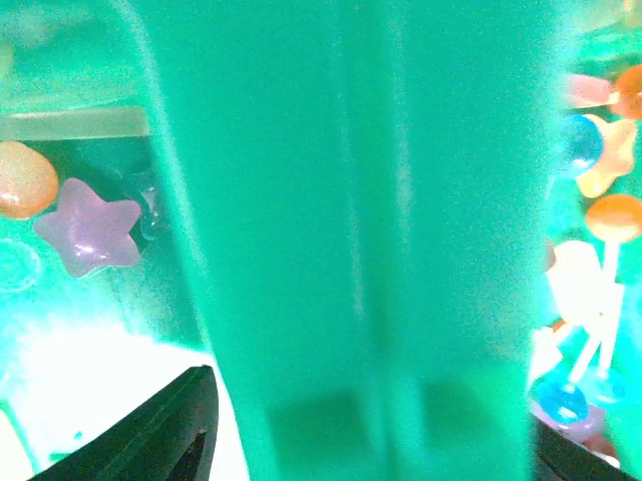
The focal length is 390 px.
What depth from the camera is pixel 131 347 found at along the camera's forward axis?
10.3 cm

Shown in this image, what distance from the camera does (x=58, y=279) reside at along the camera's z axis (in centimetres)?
9.4

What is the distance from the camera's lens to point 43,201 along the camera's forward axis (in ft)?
0.289

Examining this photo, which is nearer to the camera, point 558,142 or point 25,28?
point 25,28

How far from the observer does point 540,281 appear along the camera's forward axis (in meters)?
0.118

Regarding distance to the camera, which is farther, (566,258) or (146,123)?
(566,258)

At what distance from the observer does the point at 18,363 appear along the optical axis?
0.321 feet

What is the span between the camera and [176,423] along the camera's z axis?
2.72 inches

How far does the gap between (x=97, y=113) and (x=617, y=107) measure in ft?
0.428

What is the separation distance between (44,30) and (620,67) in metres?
0.137

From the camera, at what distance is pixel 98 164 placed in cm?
8.9

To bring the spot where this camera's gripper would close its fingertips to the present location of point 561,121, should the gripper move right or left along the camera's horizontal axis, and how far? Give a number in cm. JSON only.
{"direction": "right", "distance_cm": 6.2}

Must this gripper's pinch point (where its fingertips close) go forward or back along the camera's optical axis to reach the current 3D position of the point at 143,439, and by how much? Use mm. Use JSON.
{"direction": "back", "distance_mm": 36}

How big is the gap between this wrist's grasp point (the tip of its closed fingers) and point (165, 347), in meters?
0.045

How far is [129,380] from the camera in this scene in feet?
0.344

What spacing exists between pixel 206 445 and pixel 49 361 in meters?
0.049

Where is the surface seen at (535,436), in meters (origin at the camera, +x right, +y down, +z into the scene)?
(0.032, 0.029, 0.059)

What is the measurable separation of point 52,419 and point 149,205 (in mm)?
65

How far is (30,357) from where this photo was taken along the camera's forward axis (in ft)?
0.322

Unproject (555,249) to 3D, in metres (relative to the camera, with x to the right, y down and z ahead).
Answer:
(0.069, 0.002, 0.116)

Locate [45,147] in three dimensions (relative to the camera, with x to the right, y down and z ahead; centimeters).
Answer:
(-6.1, -2.1, 8.5)

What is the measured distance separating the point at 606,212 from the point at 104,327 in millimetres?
143

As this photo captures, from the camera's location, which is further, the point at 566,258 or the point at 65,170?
the point at 566,258

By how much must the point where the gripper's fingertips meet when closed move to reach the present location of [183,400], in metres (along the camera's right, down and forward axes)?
(-0.027, -0.005, -0.022)
